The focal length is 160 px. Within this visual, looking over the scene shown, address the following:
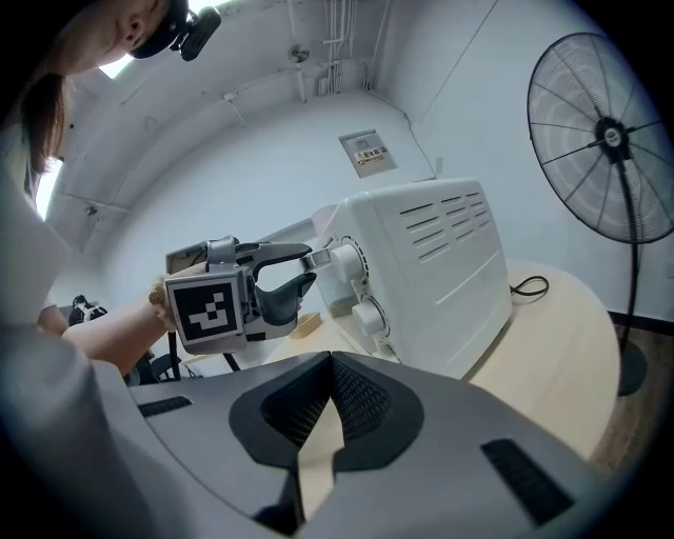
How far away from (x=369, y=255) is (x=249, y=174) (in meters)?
1.70

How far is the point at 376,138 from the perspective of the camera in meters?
1.33

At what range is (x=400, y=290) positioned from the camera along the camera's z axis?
129 mm

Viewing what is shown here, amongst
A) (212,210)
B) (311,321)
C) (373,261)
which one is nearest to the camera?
(373,261)

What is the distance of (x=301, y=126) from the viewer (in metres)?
1.28

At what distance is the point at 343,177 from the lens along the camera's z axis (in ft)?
4.33

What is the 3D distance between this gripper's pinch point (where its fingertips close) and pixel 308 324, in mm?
541

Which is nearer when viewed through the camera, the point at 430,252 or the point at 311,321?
the point at 430,252

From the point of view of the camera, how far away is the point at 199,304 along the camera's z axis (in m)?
0.10

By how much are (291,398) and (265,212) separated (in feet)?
4.88

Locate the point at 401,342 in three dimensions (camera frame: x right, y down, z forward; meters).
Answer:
(0.059, 0.064, 0.131)

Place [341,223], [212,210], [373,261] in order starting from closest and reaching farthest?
[373,261] → [341,223] → [212,210]

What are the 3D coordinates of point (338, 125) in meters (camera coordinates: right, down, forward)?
(0.027, -1.513, 1.303)

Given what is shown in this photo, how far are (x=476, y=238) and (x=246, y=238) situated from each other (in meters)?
1.51

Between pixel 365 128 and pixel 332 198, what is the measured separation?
3.017 feet

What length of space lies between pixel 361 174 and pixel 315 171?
428 millimetres

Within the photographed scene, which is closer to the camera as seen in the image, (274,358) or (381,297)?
(381,297)

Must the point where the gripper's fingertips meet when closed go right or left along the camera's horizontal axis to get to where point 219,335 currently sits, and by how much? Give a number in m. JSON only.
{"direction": "left", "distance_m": 0.087}

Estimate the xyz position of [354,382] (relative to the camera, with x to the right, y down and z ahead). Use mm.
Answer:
(10, 60, 76)

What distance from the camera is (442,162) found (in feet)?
3.91

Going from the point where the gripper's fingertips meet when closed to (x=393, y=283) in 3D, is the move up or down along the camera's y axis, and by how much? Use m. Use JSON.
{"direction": "up", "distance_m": 0.043}

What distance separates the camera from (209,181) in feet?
4.08

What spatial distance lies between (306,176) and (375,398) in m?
1.57

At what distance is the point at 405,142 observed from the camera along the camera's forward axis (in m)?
1.33

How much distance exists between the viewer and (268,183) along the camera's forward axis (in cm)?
128.4

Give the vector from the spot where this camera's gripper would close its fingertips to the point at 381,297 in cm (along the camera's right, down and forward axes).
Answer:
(4.6, -3.1, 2.6)

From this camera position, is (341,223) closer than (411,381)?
No
